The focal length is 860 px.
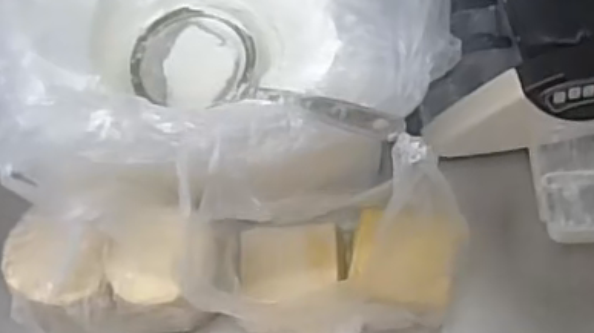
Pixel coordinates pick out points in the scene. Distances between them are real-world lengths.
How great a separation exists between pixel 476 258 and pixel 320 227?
14.0 centimetres

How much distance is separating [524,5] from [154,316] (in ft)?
1.326

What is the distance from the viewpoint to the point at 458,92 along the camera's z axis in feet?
2.555

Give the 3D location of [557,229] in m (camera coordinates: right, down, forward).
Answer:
(0.233, 0.057, 0.744)

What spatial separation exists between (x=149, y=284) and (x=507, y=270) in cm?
29.9

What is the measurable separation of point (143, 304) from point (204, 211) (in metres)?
0.120

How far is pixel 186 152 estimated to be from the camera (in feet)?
1.905

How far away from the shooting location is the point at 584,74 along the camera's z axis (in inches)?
27.88

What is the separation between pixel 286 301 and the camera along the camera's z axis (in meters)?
0.692

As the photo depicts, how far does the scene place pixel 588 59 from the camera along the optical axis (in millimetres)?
707

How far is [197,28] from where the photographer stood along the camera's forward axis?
754 millimetres

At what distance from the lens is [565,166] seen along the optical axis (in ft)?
2.515

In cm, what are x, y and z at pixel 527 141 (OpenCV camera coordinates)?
(20.3, -2.2, 73.6)

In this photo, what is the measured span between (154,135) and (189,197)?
2.25 inches

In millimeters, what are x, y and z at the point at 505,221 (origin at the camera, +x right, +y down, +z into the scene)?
(186, 50, 749)

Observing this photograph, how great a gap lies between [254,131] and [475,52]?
25.8cm

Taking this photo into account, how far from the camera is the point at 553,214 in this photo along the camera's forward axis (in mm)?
754

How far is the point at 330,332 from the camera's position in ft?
2.230
